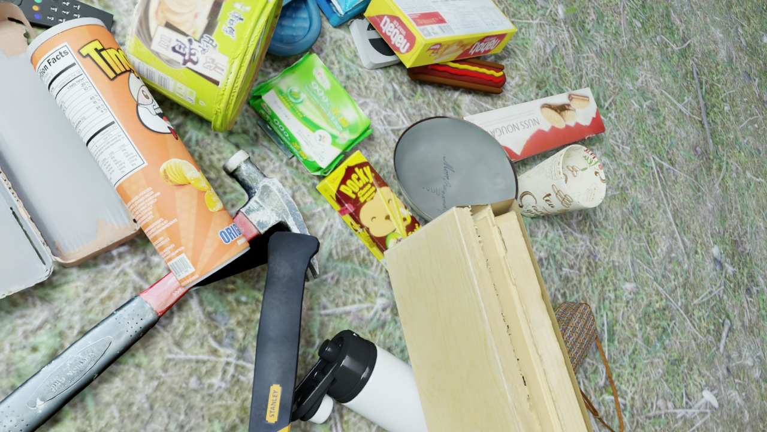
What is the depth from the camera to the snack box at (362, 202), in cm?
60.5
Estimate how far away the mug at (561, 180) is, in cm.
72.4
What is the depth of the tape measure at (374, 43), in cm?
67.0
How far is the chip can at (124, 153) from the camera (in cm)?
43.6
